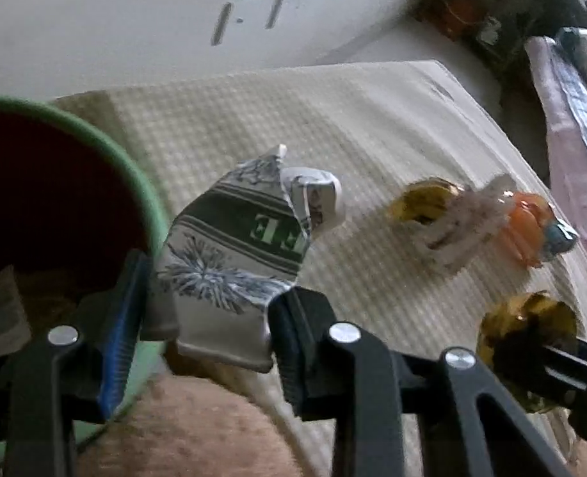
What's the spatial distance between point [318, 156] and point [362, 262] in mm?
105 mm
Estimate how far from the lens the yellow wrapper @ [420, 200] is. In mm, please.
328 mm
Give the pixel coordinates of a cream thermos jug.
I'd need a view that shows the cream thermos jug, and this one doesn't.
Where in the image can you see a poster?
I can't spot any poster.
